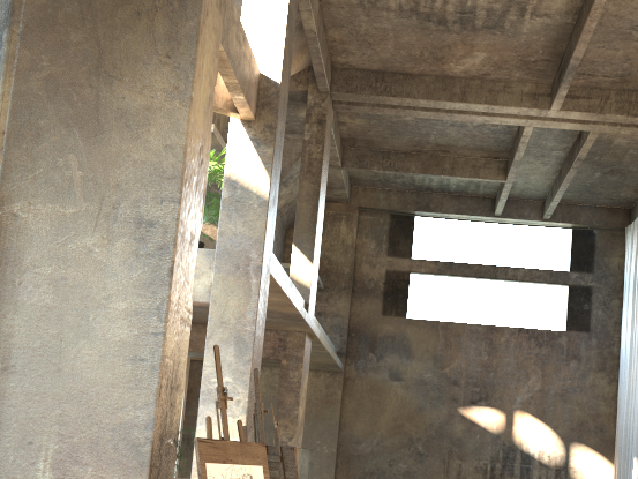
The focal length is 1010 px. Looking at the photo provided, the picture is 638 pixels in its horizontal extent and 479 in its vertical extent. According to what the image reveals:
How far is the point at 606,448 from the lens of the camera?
2825 centimetres

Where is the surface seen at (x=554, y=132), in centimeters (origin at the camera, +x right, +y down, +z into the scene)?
(550, -250, 2361)

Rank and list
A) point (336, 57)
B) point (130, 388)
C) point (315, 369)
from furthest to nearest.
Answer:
point (315, 369)
point (336, 57)
point (130, 388)

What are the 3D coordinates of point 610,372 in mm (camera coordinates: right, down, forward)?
(8476, 3837, 28702)

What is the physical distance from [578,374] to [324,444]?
7632 millimetres

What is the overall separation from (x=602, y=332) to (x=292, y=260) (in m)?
12.4

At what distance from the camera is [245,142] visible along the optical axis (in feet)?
44.0

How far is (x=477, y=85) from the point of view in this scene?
21.0m

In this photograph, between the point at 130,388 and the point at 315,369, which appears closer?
the point at 130,388

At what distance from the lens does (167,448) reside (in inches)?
243

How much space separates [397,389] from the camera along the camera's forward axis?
29.1 m

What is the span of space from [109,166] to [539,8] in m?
12.9

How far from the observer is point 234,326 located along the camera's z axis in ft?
42.3

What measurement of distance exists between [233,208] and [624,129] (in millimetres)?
11258

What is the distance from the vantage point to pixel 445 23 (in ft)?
61.1

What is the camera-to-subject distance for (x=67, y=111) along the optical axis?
6.31m

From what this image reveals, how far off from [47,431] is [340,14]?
1401 centimetres

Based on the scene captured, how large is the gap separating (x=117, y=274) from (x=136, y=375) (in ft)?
2.01

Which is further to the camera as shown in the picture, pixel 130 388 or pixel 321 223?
pixel 321 223

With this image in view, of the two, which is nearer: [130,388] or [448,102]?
[130,388]

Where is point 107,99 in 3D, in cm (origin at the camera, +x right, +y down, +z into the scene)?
(-125, -82, 630)

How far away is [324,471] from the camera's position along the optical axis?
28.5 m

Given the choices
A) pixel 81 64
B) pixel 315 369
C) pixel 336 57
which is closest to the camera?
pixel 81 64
